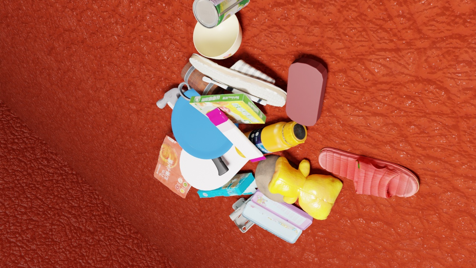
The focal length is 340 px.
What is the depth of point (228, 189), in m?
1.187
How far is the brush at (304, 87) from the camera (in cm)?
78.7
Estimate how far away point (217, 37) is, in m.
0.773
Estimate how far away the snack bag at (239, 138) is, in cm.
93.9
